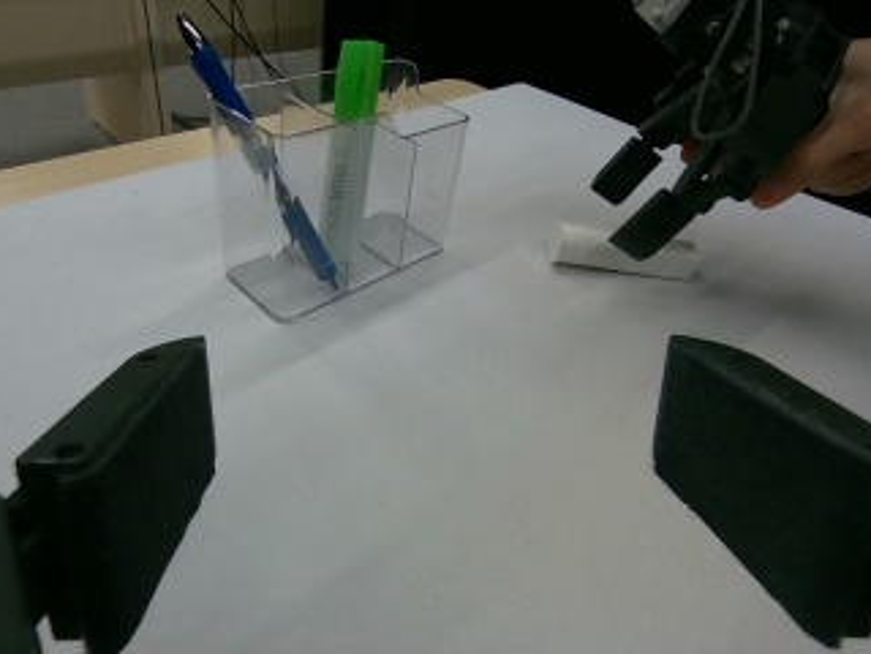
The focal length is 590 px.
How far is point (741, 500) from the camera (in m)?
0.08
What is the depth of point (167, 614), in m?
0.19
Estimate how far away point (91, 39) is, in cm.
146.1
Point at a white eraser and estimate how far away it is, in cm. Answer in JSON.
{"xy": [578, 243], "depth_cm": 36.1}
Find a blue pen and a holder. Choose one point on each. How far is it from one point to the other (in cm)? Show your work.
Blue pen: at (208, 64), depth ≈ 26.4 cm
Holder: at (336, 189), depth ≈ 27.9 cm
Gap in the image plane ≈ 7.7 cm
Depth gap = 27.9 − 26.4 = 1.5 cm
Straight-line distance = √(gap in the image plane² + depth gap²) = √(7.7² + 1.5²) = 7.8 cm
